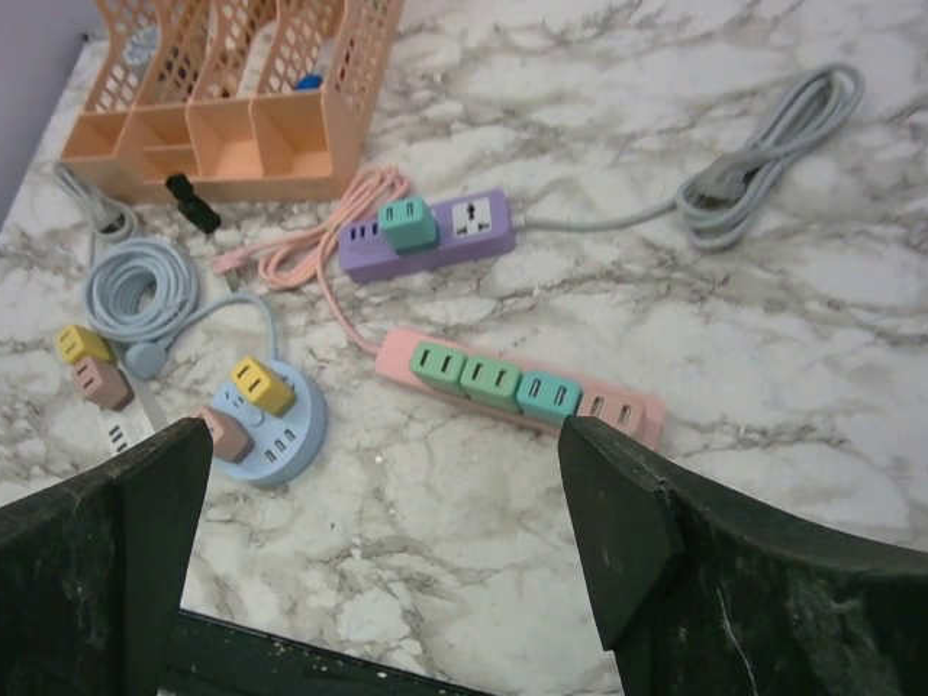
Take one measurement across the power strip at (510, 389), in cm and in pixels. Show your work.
Actual size ≈ 22.7 cm
Endpoints: (379, 353), (660, 431)
Apparent size = sqrt((660 - 379)^2 + (431 - 353)^2) = 292 px
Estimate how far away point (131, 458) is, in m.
0.11
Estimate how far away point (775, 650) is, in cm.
6.5
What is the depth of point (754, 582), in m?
0.07
